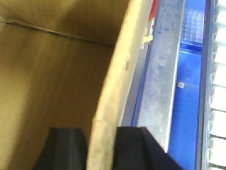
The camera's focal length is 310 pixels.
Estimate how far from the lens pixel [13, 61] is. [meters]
~0.312 meters
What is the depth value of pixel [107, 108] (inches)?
~4.0 inches
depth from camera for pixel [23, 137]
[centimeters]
~28.2 centimeters
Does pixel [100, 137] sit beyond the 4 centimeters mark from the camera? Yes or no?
yes
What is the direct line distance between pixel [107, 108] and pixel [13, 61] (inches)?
~9.2 inches
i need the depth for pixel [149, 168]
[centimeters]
~9.1 centimeters
